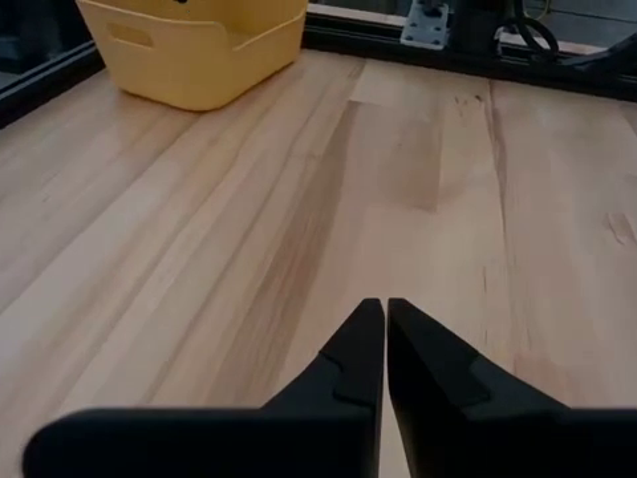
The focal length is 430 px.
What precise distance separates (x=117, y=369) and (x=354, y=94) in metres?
0.329

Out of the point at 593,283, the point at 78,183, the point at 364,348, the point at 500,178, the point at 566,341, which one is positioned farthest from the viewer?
the point at 500,178

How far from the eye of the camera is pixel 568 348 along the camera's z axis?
216 mm

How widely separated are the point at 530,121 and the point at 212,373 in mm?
370

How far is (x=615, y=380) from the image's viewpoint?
0.667ft

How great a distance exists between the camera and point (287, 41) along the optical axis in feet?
1.442

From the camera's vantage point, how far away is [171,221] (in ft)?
0.907

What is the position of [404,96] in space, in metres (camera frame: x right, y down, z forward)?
(0.086, -0.143, 0.429)

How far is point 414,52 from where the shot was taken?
1.582ft

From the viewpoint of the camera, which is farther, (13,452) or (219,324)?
(219,324)

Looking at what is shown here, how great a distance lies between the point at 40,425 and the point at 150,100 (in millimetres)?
297

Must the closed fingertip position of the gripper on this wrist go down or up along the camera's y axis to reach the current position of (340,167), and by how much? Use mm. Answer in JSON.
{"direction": "up", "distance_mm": 74}

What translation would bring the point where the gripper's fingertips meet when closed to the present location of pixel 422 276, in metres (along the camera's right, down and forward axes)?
(0.045, 0.002, 0.141)

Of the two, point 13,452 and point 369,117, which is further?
point 369,117

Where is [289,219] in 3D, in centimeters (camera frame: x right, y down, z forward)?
(-1.8, -1.3, 28.3)

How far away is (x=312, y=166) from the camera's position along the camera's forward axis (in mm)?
329

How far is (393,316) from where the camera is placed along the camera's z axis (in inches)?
3.59

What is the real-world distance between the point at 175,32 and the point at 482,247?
10.97 inches

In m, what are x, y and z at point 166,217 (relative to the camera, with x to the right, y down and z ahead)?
(-0.096, -0.014, 0.279)

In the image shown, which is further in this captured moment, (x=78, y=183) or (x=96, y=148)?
(x=96, y=148)

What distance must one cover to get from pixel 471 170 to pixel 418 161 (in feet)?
0.139

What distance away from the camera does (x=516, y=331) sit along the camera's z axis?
0.223 metres

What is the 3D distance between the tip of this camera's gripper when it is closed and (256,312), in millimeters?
128

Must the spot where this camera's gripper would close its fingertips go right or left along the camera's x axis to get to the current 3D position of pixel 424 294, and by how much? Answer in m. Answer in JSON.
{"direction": "right", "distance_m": 0.044}

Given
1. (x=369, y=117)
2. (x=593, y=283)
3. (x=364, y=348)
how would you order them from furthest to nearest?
1. (x=369, y=117)
2. (x=593, y=283)
3. (x=364, y=348)

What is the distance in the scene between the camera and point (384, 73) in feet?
1.526

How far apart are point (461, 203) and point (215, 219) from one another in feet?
0.558
